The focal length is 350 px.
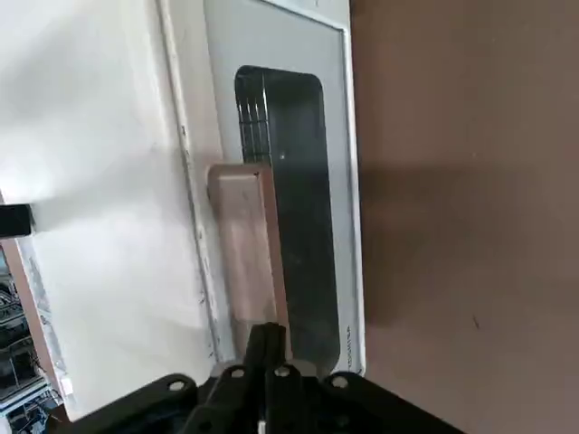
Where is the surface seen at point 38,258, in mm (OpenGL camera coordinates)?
(-179, -28, -246)

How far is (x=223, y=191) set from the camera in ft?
0.503

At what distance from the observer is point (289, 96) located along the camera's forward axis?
0.223 m

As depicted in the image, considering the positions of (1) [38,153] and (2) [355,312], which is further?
(2) [355,312]

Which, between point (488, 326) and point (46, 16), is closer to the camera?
point (46, 16)

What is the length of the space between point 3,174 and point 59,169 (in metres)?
0.084

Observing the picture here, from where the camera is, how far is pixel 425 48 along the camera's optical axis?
26.1 centimetres

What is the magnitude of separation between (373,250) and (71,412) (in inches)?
11.48

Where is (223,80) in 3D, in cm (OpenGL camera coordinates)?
(-3.2, 6.7, -16.9)

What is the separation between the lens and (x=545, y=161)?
23.6 centimetres

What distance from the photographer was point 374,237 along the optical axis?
32.4 centimetres

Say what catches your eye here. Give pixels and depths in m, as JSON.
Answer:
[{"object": "bar handle", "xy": [242, 235], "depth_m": 0.154}]

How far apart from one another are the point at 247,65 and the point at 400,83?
14.7 centimetres

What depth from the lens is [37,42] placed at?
0.581 ft

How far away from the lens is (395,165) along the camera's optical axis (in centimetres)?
29.6

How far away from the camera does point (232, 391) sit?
9.9 cm

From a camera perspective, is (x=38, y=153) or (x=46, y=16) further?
(x=38, y=153)

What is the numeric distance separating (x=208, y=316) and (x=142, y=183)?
2.70 inches
